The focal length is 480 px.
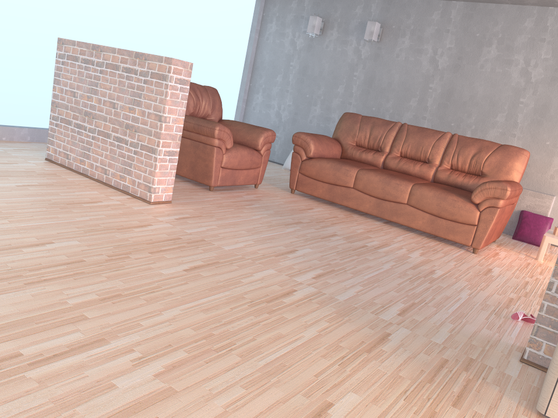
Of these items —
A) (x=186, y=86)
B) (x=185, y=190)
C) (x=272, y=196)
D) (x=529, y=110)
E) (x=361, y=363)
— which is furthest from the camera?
(x=529, y=110)

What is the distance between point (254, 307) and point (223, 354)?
452mm

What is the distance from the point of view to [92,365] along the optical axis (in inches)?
60.4

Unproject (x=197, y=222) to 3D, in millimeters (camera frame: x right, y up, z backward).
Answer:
(-566, -93, -3355)

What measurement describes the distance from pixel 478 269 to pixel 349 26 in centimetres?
410

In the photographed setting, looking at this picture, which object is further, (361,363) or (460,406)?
(361,363)

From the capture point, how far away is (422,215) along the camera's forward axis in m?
4.36

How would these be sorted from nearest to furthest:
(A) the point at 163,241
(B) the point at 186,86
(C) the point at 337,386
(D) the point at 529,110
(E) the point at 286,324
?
(C) the point at 337,386 < (E) the point at 286,324 < (A) the point at 163,241 < (B) the point at 186,86 < (D) the point at 529,110

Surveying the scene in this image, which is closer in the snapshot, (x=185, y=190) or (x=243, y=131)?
(x=185, y=190)

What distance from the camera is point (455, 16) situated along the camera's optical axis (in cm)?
573

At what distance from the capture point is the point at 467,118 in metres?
5.74

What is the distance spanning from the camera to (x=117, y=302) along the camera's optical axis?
6.49ft

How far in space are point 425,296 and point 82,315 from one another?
6.19ft

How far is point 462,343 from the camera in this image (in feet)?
7.50

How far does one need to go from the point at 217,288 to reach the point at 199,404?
889 mm

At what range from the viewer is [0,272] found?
203 centimetres

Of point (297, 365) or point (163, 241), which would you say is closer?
point (297, 365)

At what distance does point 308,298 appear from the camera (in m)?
2.43

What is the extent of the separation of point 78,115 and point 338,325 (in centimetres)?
293

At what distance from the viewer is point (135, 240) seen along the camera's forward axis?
2743 mm

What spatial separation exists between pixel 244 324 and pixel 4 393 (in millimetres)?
921

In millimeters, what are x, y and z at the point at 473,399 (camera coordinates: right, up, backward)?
(728, -714, -1806)

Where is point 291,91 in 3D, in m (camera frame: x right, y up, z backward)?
(0.19, 1.73, -7.08)
